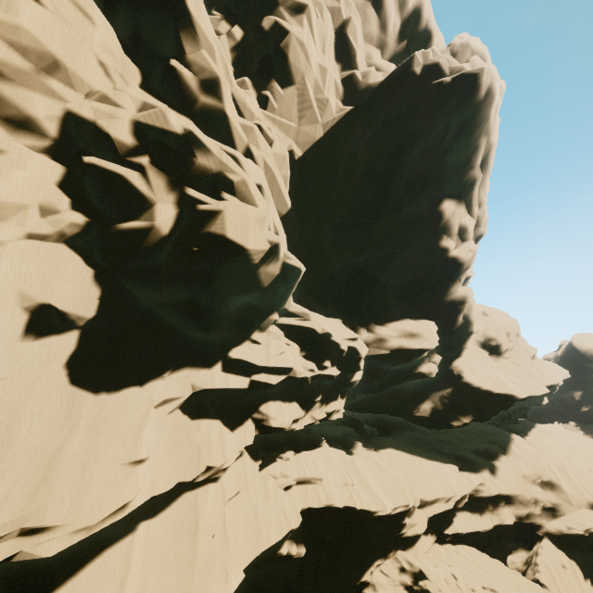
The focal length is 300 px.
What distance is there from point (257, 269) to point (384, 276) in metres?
17.6

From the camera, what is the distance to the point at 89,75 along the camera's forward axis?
7.75m

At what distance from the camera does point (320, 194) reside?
67.1 feet

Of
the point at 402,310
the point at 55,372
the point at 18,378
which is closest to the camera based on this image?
the point at 18,378

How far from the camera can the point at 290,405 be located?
15.4 metres

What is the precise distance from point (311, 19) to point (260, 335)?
59.3 feet

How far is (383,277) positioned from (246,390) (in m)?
16.7

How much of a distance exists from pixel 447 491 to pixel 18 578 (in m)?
21.7

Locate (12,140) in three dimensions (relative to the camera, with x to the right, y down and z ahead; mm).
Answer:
(-6626, -3643, 6918)

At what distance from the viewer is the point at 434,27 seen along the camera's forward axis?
24922mm

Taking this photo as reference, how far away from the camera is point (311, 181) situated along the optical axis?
19.5 meters

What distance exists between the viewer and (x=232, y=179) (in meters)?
9.56

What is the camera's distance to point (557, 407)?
2749 inches

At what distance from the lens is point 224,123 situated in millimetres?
12234

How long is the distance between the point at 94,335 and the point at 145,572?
601 centimetres

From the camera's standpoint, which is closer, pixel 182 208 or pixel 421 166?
pixel 182 208

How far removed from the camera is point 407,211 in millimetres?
23609

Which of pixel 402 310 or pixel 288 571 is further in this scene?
pixel 402 310

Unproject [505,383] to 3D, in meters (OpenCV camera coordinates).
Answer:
(18.02, 7.47, 25.58)

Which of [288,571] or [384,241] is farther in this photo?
[384,241]

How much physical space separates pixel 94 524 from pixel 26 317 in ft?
15.1

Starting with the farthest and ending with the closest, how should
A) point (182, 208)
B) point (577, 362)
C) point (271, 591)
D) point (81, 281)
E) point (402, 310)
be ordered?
1. point (577, 362)
2. point (402, 310)
3. point (271, 591)
4. point (182, 208)
5. point (81, 281)

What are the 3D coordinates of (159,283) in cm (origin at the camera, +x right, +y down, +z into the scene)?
(-415, -41, 901)
